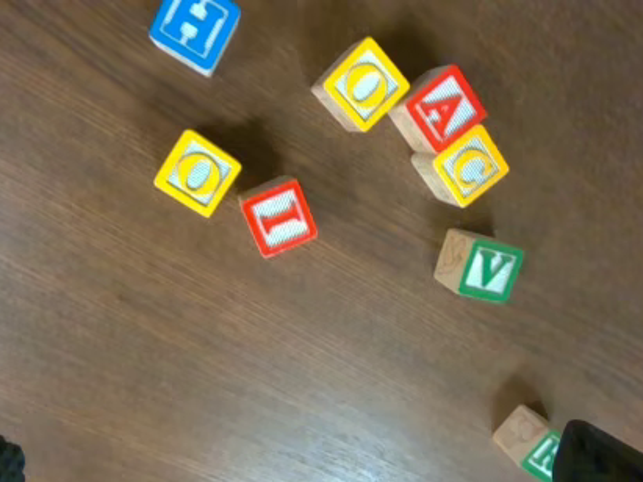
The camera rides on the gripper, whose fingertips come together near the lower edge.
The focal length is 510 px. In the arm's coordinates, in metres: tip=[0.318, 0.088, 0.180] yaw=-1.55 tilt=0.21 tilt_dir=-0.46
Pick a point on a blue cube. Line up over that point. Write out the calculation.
Blue cube: at (194, 25)
Going straight down, the gripper lands at: (236, 252)
Gap right in the image ≈ -0.018 m
Gap up in the image ≈ 0.106 m
Image right, in the arm's axes = (cos(yaw), sin(yaw)) = (cos(-1.55), sin(-1.55)) = (0.021, -1.000)
Image up, in the arm's axes = (-sin(yaw), cos(yaw)) = (1.000, 0.021)
Move = gap right · image right + gap up · image up = -0.018 · (0.021, -1.000) + 0.106 · (1.000, 0.021) = (0.106, 0.020) m
Goal = tip + move = (0.318, 0.088) + (0.106, 0.020) = (0.424, 0.108) m
Length of the move = √(0.106² + 0.020²) = 0.108 m
Lined up before the move (within 0.02 m)? 0.108 ≥ 0.02, so no
